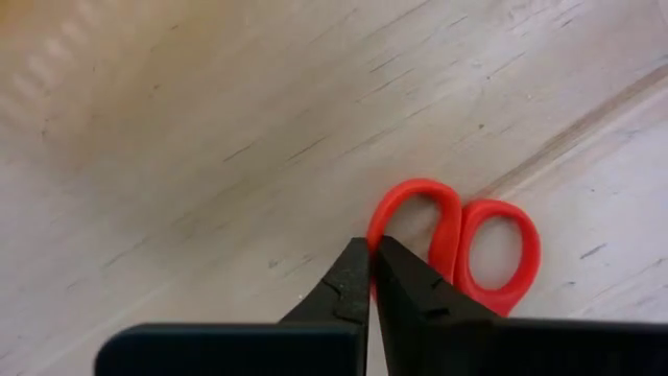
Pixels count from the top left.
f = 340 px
How far back from the lens is pixel <501, 244>? A rough figure will do. Answer in a sentence. Answer: In camera coordinates, pixel <501, 244> has a depth of 110 mm.
How far is pixel <630, 271> from where the picture was taken? A rough figure will do. Answer in a sentence. Answer: Looking through the camera, pixel <630, 271> is about 114 mm away.
What depth does the camera see pixel <135, 222> at? A rough figure will do. Answer in a sentence. Answer: Along the camera's viewing axis, pixel <135, 222> is 103 mm out.
